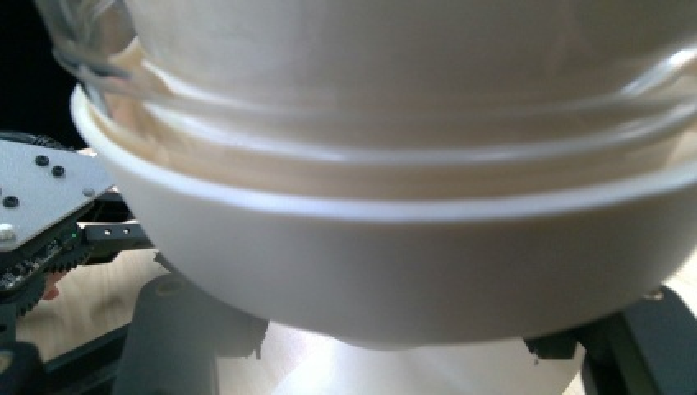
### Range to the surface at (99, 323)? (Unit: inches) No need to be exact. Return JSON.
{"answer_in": 9}

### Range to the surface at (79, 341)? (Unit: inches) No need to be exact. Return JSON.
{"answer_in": 9}

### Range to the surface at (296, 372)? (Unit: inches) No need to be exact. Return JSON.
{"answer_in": 8}

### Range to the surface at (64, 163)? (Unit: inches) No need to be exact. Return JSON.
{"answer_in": 6}

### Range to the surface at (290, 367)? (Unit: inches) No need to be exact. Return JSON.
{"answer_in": 8}

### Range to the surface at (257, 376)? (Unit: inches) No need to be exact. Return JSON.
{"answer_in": 8}

